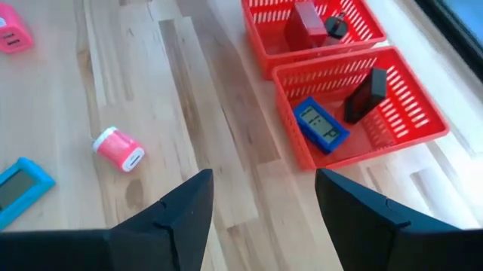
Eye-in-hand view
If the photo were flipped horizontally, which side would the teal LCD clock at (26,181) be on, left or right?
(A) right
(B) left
(A) right
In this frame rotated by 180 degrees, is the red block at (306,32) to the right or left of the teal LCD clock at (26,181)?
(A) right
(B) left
(B) left
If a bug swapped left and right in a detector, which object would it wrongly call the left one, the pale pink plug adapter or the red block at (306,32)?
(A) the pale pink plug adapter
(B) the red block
(B) the red block
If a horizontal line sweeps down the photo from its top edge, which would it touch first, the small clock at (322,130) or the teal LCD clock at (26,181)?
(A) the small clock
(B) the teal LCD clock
(A) the small clock
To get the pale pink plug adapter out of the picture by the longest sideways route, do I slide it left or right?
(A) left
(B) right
(B) right
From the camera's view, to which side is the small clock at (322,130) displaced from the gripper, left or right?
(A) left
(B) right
(B) right
